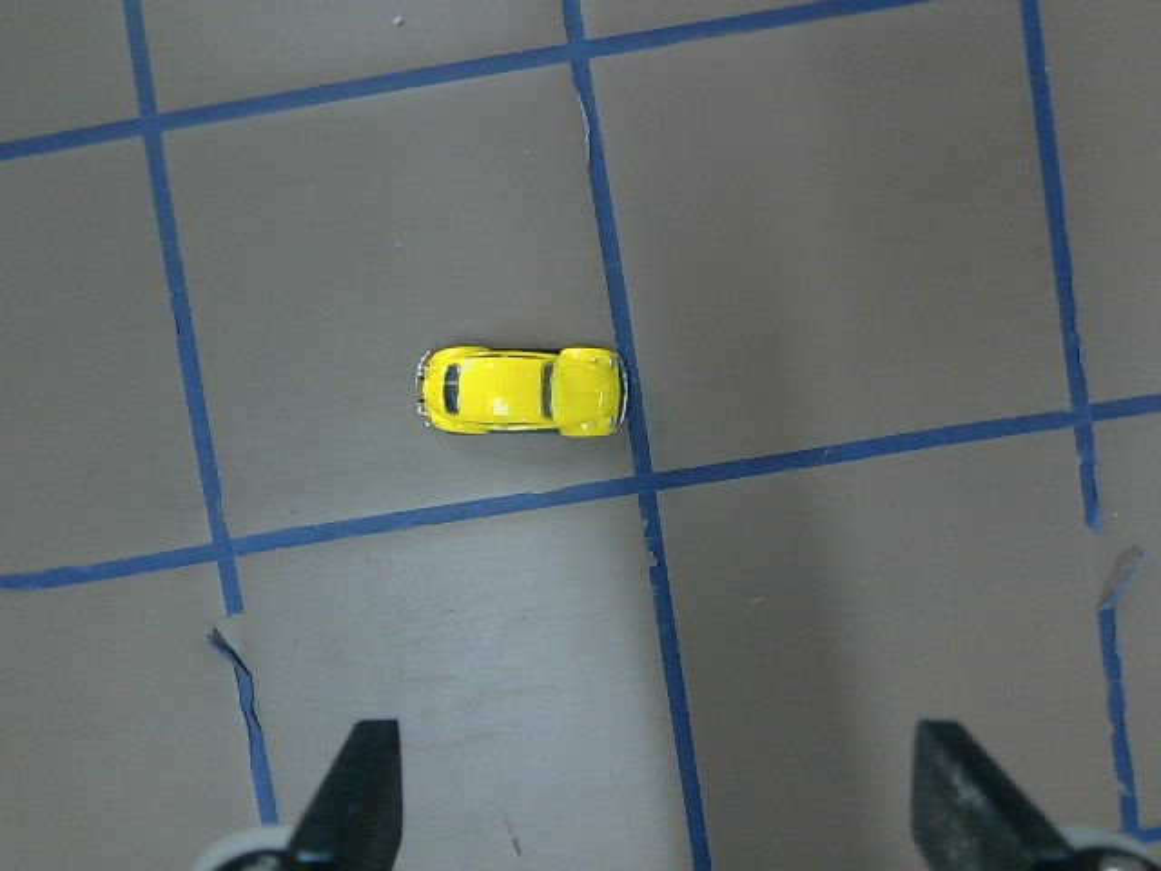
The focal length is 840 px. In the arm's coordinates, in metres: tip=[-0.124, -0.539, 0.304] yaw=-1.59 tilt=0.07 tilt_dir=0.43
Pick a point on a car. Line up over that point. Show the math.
Car: pixel (474, 389)
Going straight down, the gripper lands at: (625, 518)
Offset right in the image ≈ -0.078 m
Offset up in the image ≈ 0.072 m
Image right, in the arm's axes = (cos(yaw), sin(yaw)) = (cos(-1.59), sin(-1.59)) = (-0.019, -1.000)
Image up, in the arm's axes = (-sin(yaw), cos(yaw)) = (1.000, -0.019)
Move = offset right × image right + offset up × image up = -0.078 × (-0.019, -1.000) + 0.072 × (1.000, -0.019) = (0.073, 0.077) m
Target = tip + move = (-0.124, -0.539) + (0.073, 0.077) = (-0.051, -0.462) m
Distance to move = √(0.073² + 0.077²) = 0.106 m
Lined up before the move (within 0.02 m)? 0.106 ≥ 0.02, so no
